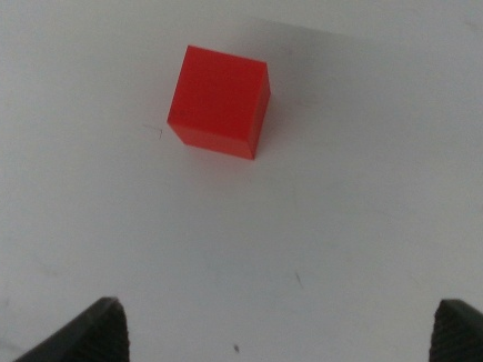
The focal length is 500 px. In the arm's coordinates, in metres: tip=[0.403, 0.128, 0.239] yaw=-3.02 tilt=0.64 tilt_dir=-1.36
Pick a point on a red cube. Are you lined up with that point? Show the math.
Red cube: at (221, 98)
Going straight down, the gripper lands at: (285, 343)
Error right in the picture ≈ -0.034 m
Error up in the picture ≈ 0.140 m
Picture right, in the arm's axes = (cos(yaw), sin(yaw)) = (cos(-3.02), sin(-3.02)) = (-0.993, -0.121)
Picture up, in the arm's axes = (-sin(yaw), cos(yaw)) = (0.121, -0.993)
Move = error right × picture right + error up × picture up = -0.034 × (-0.993, -0.121) + 0.140 × (0.121, -0.993) = (0.051, -0.135) m
Goal = tip + move = (0.403, 0.128) + (0.051, -0.135) = (0.454, -0.007) m
Distance to move = √(0.051² + (-0.135)²) = 0.144 m
Lined up (within 0.02 m)? 0.144 ≥ 0.02, so no
